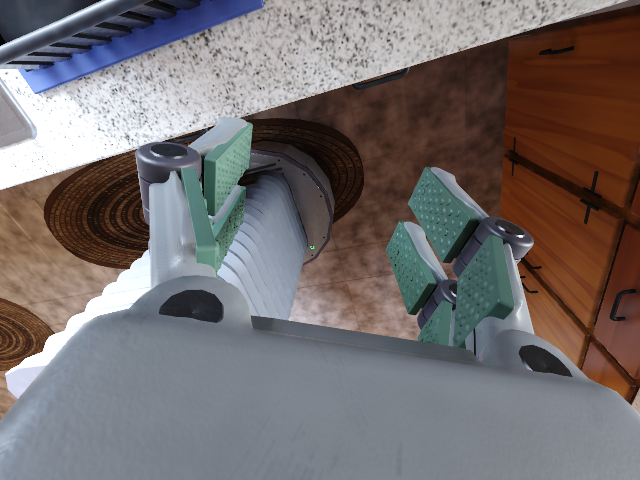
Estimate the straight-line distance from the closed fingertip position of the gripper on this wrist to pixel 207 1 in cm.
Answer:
36.2

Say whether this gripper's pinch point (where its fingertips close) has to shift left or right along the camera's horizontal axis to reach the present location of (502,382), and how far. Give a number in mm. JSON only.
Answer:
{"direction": "right", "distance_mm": 21}

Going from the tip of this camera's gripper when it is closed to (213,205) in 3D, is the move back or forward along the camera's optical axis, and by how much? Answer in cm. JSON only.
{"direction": "back", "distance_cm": 3.8}

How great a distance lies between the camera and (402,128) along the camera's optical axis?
1232mm

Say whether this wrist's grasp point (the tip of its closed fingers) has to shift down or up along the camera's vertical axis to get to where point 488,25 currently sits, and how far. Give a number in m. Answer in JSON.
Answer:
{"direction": "up", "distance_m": 0.233}

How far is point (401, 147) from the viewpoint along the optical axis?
4.178 ft

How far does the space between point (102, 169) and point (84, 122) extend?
1302 millimetres

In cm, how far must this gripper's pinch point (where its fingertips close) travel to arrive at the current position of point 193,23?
36.6

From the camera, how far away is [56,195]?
1.568 meters

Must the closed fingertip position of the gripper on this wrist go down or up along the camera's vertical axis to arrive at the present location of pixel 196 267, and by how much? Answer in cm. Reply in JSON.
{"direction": "down", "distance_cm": 2.0}

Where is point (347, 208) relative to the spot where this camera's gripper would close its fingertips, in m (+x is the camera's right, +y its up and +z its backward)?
(0.137, 0.147, -1.320)

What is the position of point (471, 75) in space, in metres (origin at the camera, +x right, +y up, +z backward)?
(0.597, 0.648, -1.110)

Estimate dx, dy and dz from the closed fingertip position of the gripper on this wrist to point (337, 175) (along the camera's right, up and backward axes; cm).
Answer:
(8.1, 29.7, -123.5)

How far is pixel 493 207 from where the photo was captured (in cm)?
138.0

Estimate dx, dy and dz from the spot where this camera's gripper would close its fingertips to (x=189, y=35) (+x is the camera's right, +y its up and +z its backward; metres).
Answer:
(-0.168, 0.241, -0.225)

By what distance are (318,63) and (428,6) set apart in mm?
138

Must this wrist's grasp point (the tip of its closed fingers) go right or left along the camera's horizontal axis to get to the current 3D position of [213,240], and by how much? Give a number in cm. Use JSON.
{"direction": "left", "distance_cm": 2.4}

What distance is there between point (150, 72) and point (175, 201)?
0.438 metres

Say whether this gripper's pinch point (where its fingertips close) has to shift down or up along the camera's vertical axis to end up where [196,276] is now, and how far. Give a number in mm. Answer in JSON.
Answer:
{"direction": "down", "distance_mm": 20}

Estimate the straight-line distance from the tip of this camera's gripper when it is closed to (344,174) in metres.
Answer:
1.271
